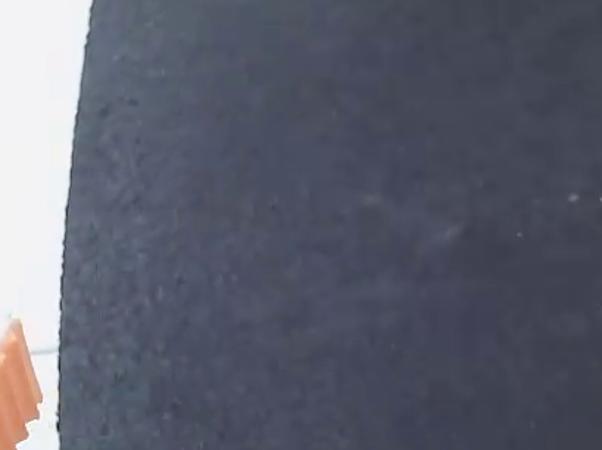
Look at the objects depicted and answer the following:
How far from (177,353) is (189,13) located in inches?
9.75

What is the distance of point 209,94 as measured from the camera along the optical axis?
499 millimetres

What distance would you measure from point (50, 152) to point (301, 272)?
0.206 m

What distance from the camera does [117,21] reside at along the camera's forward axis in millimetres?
558

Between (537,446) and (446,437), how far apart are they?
0.043m

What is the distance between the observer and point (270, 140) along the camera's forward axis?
1.543ft

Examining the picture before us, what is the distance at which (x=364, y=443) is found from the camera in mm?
371

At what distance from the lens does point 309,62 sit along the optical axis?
49.3 centimetres

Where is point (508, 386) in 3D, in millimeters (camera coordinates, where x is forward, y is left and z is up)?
(368, -97, -77)

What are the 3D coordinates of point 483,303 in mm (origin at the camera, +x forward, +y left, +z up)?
(391, -89, -39)

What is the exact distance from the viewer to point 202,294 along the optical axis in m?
0.430

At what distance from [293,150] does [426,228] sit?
9.3 cm

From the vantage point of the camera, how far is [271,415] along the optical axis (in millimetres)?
389

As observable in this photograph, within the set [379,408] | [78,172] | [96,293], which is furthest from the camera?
[78,172]

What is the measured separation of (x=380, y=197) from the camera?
1.426 feet

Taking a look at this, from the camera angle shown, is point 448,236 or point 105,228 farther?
point 105,228

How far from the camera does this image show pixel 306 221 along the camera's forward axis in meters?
0.437

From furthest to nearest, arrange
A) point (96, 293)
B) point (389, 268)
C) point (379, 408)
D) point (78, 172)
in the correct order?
point (78, 172), point (96, 293), point (389, 268), point (379, 408)

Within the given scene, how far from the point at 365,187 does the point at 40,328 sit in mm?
206

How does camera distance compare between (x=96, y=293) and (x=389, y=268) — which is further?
(x=96, y=293)

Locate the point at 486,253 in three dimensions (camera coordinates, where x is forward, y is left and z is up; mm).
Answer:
(404, -94, -15)

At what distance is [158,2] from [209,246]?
0.212 m

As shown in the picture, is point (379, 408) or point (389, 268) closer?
point (379, 408)
